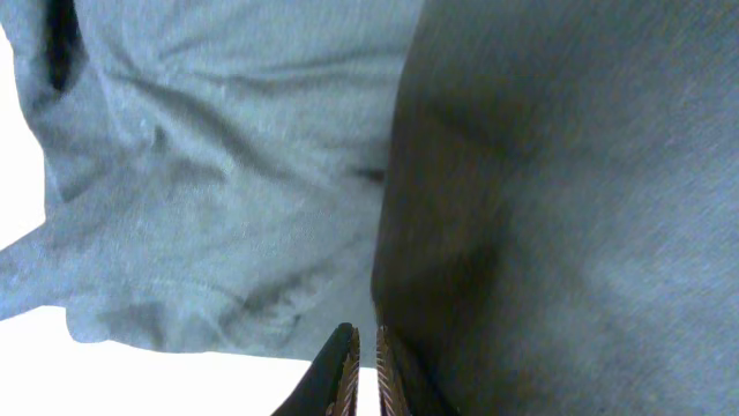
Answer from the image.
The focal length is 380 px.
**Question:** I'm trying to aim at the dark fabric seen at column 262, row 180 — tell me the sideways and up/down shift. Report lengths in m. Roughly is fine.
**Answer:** Left: 0.05 m, then up: 0.01 m

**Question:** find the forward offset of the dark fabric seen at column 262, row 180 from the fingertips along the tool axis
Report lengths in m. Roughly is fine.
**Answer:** 0.08 m

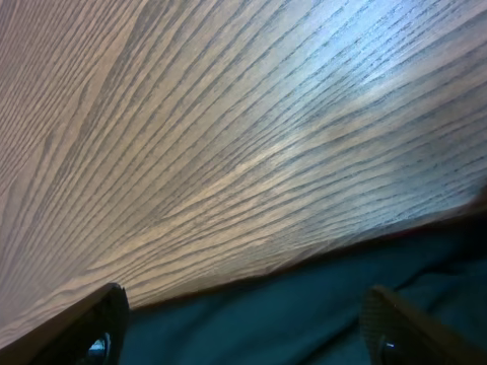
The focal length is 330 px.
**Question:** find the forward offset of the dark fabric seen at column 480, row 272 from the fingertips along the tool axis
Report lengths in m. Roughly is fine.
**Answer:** 0.07 m

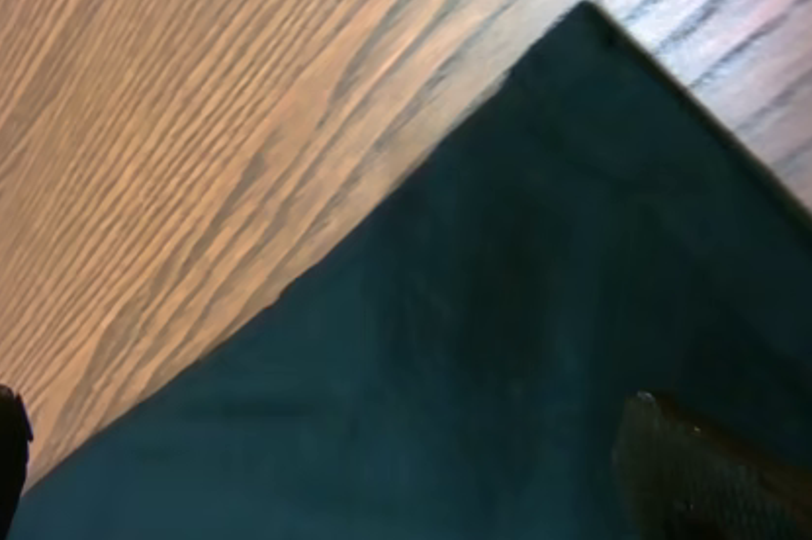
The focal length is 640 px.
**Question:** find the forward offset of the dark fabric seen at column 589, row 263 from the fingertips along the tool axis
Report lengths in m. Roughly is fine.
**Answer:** 0.05 m

